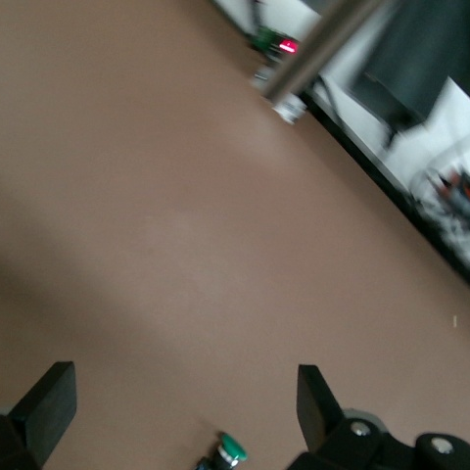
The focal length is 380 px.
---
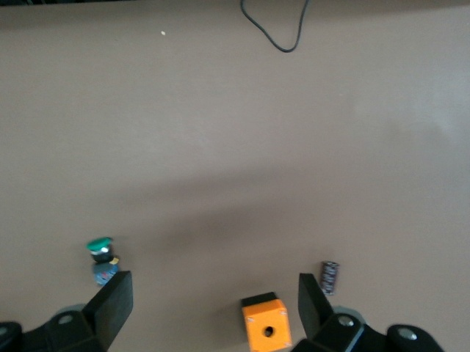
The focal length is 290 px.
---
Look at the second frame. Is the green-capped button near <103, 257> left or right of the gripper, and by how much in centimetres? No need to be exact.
Roughly 22 centimetres left.
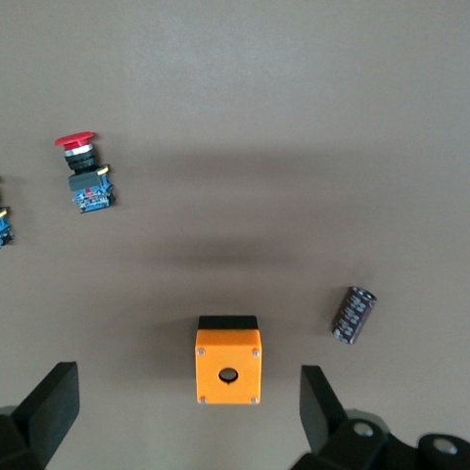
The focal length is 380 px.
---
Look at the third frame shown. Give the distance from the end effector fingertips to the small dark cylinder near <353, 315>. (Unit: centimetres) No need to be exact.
Approximately 32 centimetres.
